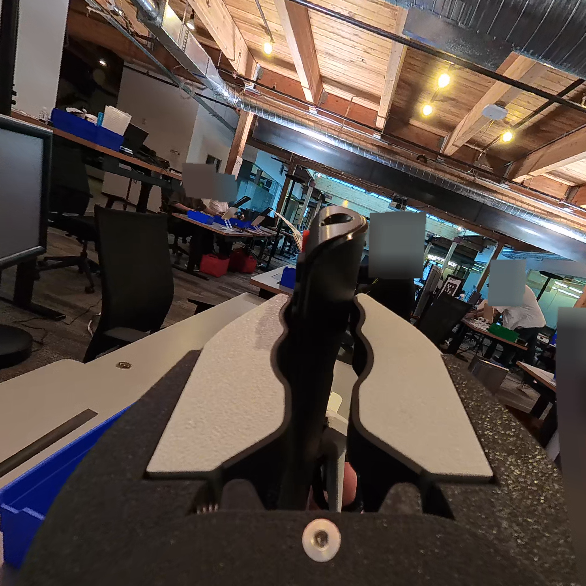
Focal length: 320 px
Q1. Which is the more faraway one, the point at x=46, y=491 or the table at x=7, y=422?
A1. I'd go with the table at x=7, y=422.

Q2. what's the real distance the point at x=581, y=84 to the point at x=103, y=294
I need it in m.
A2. 4.658 metres or so.

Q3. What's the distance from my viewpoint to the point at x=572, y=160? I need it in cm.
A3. 376.6 centimetres from the camera.

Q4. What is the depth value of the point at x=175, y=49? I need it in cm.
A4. It's 460.2 centimetres away.

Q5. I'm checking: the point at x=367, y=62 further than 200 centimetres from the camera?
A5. yep

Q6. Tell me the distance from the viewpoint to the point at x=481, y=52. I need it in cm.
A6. Depth: 209.4 centimetres.

